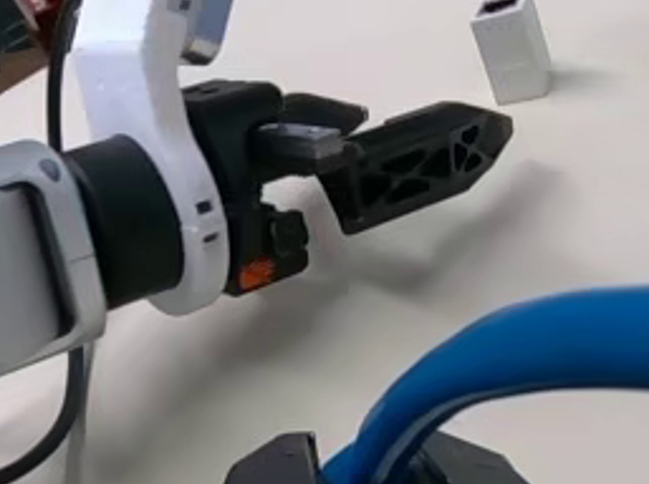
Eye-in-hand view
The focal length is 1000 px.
Which object has the greater depth, pixel column 541, row 374 or pixel column 526, row 270? -> pixel column 526, row 270
what's the real distance pixel column 162, row 341 to pixel column 87, row 301 -> ~7.4 cm
Is pixel column 162, row 341 or pixel column 87, row 301 the nearer one? -> pixel column 87, row 301
How much distance lies between pixel column 473, row 281 and pixel column 541, row 374, point to point? -> ~23.2 cm
Distance of pixel column 140, row 34 from camera < 40 cm? Return a boolean. -> true
What's the camera depth reading for pixel column 473, row 281? -> ~29.2 cm
What distance separates pixel column 135, row 155 from the camera? -> ~27.3 cm
